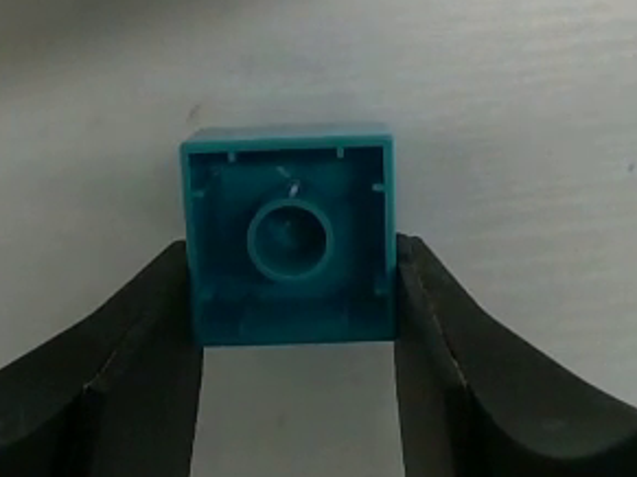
<question>Taking depth into account, what's the distance between point (419, 169) and point (58, 248)? Answer in meters.</question>
<answer>Roughly 0.069 m in a straight line.</answer>
<question>Check whether the distance from the camera to point (75, 169) is below 0.3 m.</question>
<answer>Yes.</answer>
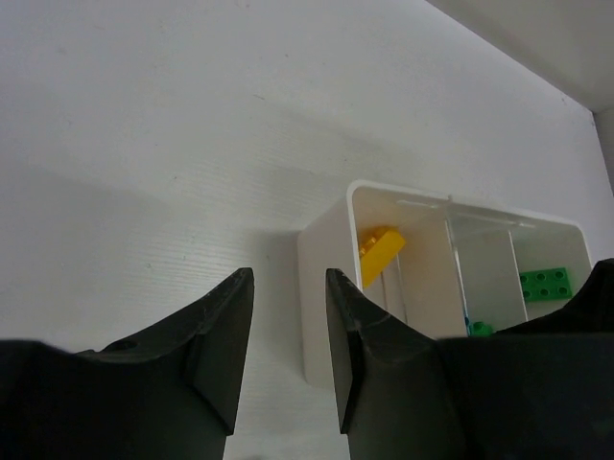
<question>Taking depth into account, what's the distance between point (35, 105) and point (71, 317)? Answer in meters.</question>
<answer>Roughly 0.140 m in a straight line.</answer>
<question>Check whether the distance from the camera to point (517, 77) is below 1.3 m.</question>
<answer>Yes.</answer>
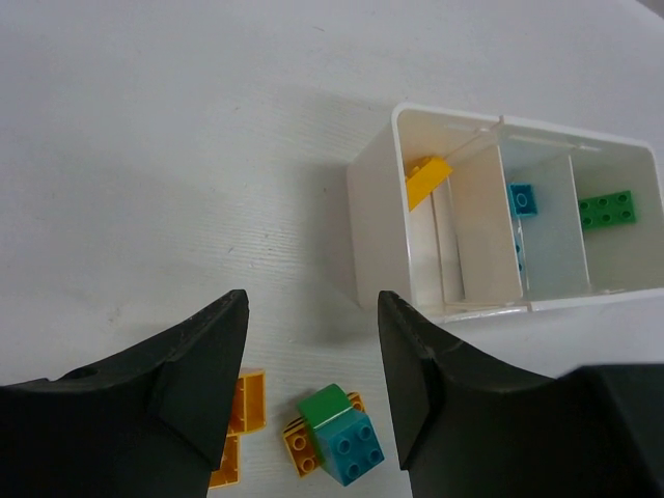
<question>Taking depth into account, what's the distance between point (491, 238) and point (251, 466)? Answer in meters.</question>
<answer>Roughly 0.251 m in a straight line.</answer>
<question>Check whether the distance from the camera to point (477, 294) is below 0.21 m.</question>
<answer>No.</answer>
